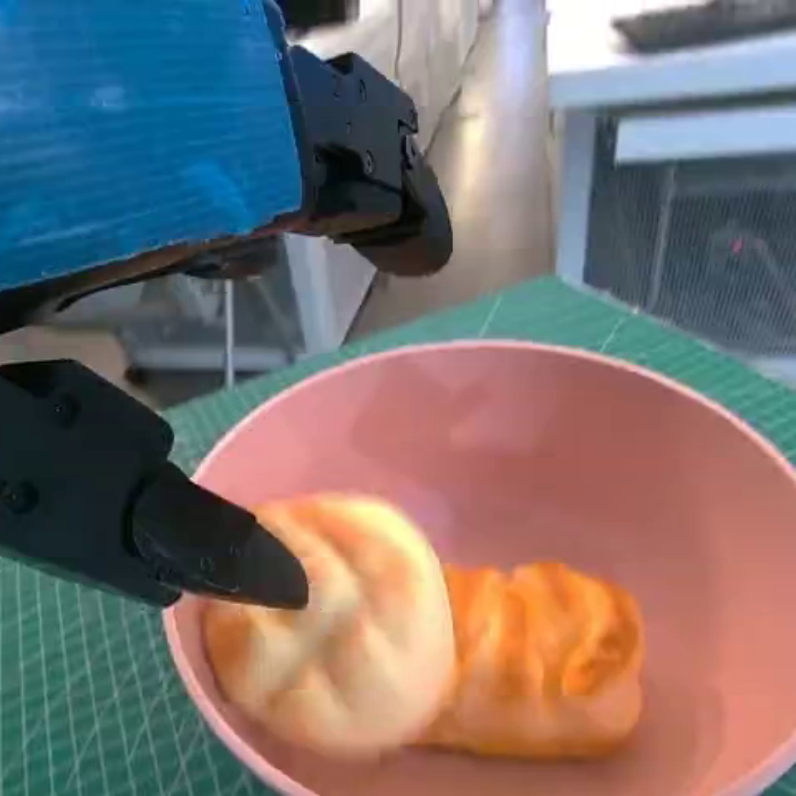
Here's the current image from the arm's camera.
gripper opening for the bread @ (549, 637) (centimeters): 5.2
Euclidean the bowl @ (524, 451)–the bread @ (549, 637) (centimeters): 10.4
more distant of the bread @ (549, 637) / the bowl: bowl
